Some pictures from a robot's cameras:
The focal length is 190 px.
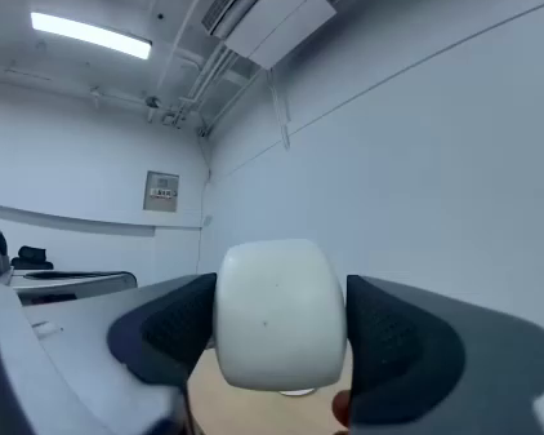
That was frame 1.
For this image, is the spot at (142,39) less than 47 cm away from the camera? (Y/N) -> N
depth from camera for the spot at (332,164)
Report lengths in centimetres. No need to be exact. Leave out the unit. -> 116
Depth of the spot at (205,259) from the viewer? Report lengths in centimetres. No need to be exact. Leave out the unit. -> 252
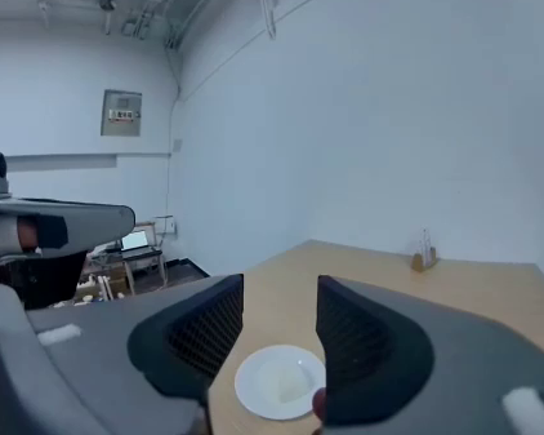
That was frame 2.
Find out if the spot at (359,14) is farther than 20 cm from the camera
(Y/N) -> Y
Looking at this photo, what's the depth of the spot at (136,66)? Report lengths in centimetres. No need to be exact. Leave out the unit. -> 150
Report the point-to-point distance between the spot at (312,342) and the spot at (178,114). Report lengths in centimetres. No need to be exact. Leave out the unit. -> 237
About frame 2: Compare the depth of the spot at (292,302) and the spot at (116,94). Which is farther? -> spot at (116,94)
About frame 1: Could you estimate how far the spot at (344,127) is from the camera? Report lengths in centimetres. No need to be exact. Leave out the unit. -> 108
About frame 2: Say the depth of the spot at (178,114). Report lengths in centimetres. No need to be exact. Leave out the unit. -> 191
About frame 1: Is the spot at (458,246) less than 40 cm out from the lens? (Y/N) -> N
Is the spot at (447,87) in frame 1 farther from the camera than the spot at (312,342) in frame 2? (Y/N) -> Y
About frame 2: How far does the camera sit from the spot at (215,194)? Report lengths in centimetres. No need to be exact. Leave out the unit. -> 154
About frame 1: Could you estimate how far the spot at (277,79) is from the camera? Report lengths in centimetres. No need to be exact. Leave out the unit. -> 161
